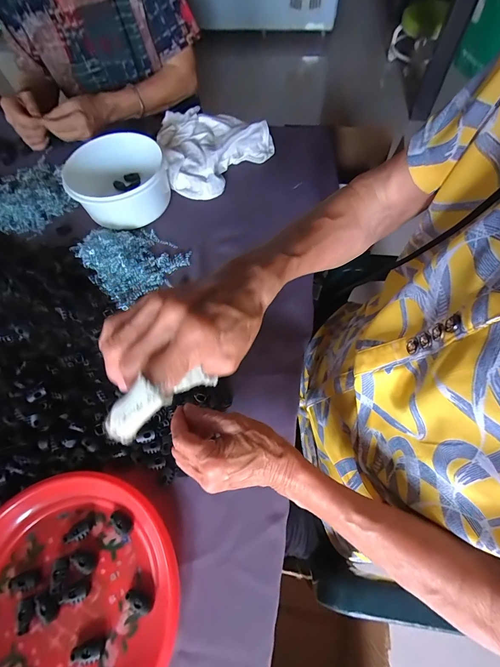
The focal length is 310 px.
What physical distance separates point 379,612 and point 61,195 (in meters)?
0.757

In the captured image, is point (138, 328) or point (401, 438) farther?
point (401, 438)

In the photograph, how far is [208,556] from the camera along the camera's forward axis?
0.328m

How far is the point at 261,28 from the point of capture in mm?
1879

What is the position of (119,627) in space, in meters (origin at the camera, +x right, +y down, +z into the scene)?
(-0.127, 0.286, 0.304)

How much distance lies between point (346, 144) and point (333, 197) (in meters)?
0.885

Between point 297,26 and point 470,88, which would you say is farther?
point 297,26

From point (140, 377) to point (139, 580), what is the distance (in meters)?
0.273

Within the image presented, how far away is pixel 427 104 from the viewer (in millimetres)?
1361

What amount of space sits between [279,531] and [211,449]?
144 mm

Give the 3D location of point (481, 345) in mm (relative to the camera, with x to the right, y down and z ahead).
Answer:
(149, 8, 201)

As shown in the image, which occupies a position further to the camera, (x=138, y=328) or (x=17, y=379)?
(x=17, y=379)

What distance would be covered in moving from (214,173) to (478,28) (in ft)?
5.865

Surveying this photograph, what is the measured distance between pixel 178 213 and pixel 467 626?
1.999 ft

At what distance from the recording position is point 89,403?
15.30 inches

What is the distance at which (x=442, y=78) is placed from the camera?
1.294 m

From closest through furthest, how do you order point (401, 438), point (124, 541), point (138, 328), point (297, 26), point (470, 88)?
point (138, 328) → point (470, 88) → point (401, 438) → point (124, 541) → point (297, 26)

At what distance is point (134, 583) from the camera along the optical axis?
31.7 centimetres

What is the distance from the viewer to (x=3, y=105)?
0.574 meters

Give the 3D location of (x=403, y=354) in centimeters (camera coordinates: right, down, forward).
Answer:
(14.2, 1.9, 28.9)

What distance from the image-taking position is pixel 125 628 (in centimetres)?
30.3

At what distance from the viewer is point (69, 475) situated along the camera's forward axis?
350 millimetres

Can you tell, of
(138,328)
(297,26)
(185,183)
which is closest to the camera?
(138,328)
